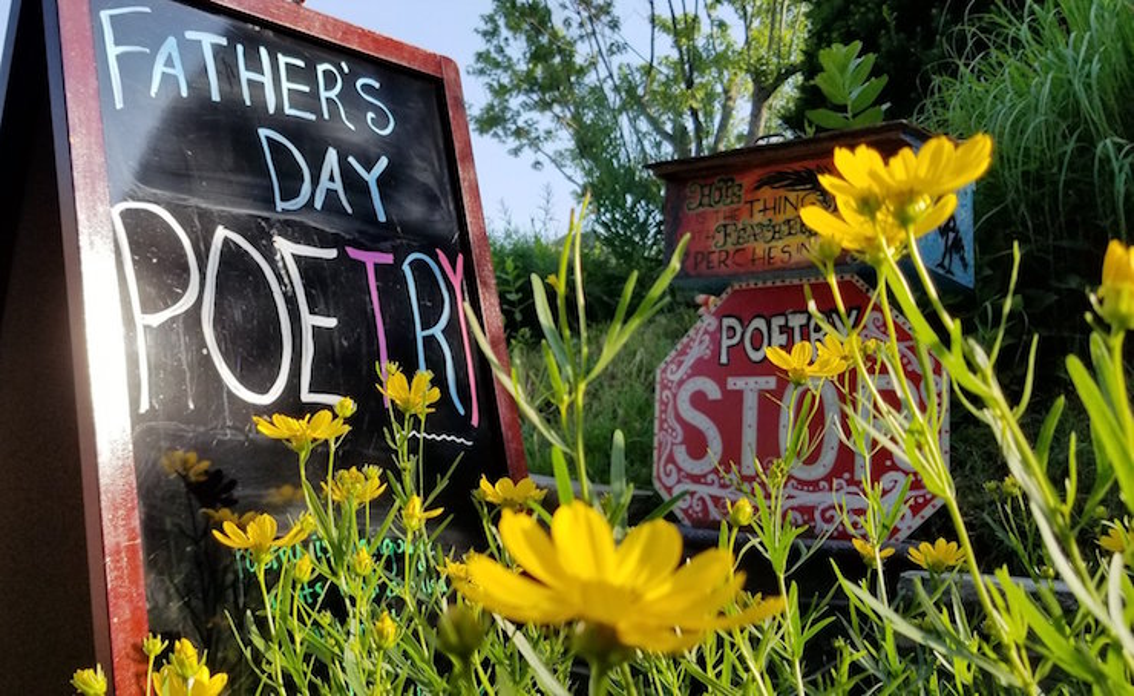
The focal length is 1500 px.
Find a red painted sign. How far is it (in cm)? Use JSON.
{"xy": [773, 201], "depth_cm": 229.2}
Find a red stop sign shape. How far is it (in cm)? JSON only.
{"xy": [756, 423], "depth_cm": 232.0}
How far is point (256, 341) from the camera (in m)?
1.781
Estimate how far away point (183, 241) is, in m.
1.738
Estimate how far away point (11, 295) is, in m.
1.799
